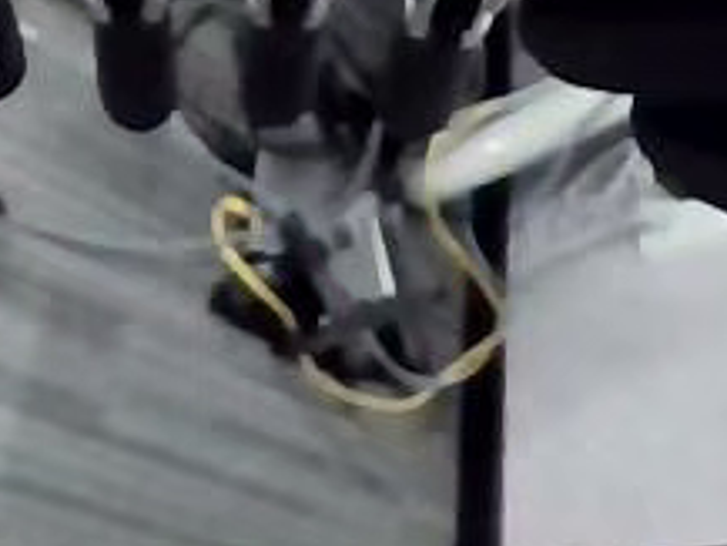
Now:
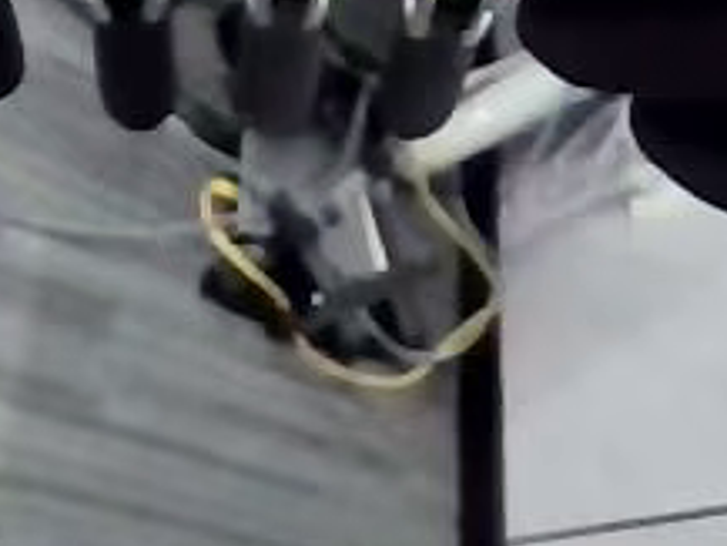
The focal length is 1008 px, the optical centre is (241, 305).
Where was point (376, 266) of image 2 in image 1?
[384, 290]
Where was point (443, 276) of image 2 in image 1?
[450, 302]
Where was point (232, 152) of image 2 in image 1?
[246, 171]
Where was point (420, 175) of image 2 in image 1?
[431, 202]
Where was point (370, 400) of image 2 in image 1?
[372, 423]
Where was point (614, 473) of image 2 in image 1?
[614, 507]
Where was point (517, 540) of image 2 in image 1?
out of view
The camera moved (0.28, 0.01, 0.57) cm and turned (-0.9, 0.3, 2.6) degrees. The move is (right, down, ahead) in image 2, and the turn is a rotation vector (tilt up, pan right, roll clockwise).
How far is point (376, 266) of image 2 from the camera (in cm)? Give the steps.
Same point in image 1: (384, 290)
Lens distortion: small
With the camera's turn undone = (384, 290) rotated by (0.9, -0.3, -2.6) degrees = (377, 268)
Disparity in y = 268 - 266 = 2 px, too small to triangulate
Depth ≈ 94.1 cm
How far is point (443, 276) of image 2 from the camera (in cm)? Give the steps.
Same point in image 1: (450, 302)
Lens distortion: small
With the camera's turn undone = (450, 302) rotated by (0.9, -0.3, -2.6) degrees = (444, 277)
Disparity in x = 444 - 443 = 1 px, too small to triangulate
Depth ≈ 105.2 cm
